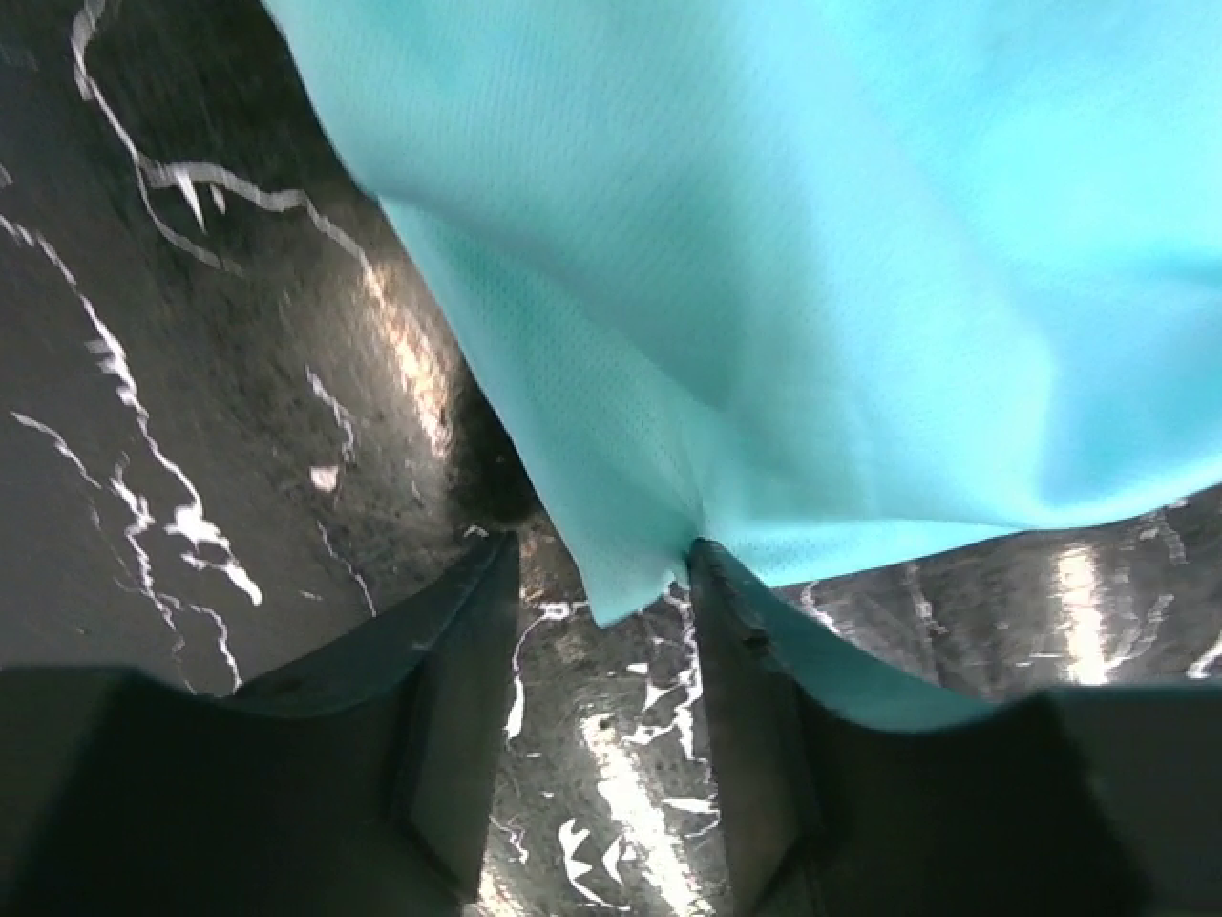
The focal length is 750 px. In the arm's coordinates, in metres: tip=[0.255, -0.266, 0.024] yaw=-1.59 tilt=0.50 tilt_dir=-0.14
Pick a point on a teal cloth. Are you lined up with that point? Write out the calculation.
Teal cloth: at (829, 287)
Going straight down, the gripper lands at: (602, 545)
Offset right in the image ≈ 0.033 m
Offset up in the image ≈ 0.057 m
Image right, in the arm's axes = (cos(yaw), sin(yaw)) = (cos(-1.59), sin(-1.59)) = (-0.019, -1.000)
Image up, in the arm's axes = (-sin(yaw), cos(yaw)) = (1.000, -0.019)
Move = offset right · image right + offset up · image up = 0.033 · (-0.019, -1.000) + 0.057 · (1.000, -0.019) = (0.056, -0.034) m
Goal = tip + move = (0.255, -0.266) + (0.056, -0.034) = (0.311, -0.300) m
Length of the move = √(0.056² + (-0.034)²) = 0.066 m
Lined up (within 0.02 m)? 0.066 ≥ 0.02, so no
